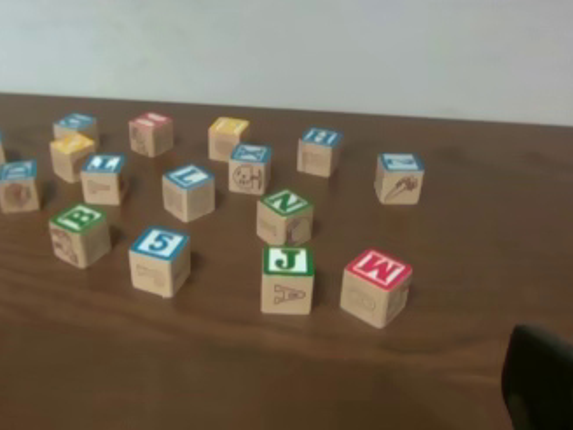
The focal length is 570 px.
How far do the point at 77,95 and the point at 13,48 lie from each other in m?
0.09

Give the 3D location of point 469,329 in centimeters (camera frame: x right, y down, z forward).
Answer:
(10.5, 6.7, 35.7)

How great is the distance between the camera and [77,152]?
0.46 m

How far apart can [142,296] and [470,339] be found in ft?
0.65

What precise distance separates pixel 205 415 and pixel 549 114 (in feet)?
1.56

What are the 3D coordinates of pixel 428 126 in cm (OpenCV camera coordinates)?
(14.0, -9.0, 59.4)

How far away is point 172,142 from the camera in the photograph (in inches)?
20.77

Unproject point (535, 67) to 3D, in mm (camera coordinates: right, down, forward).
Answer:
(234, -142, 575)

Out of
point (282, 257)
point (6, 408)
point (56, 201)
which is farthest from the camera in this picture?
point (56, 201)

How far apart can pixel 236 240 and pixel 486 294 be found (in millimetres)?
167

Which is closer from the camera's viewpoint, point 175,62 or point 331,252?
point 331,252

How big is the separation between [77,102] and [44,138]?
96 mm

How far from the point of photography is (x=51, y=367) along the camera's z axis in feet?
1.00

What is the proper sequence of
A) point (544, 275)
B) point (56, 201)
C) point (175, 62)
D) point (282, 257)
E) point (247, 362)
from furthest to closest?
point (175, 62)
point (56, 201)
point (544, 275)
point (282, 257)
point (247, 362)

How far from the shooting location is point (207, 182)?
0.43 metres

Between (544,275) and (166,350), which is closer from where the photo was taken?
(166,350)

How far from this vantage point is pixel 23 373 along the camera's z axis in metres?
0.30

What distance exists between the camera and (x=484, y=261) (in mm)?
412

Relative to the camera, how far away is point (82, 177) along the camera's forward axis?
1.409ft

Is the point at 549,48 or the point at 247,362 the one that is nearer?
the point at 247,362

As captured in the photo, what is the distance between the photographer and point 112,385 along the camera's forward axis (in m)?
0.30

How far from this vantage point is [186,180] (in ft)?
1.39

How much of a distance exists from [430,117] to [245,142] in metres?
0.21
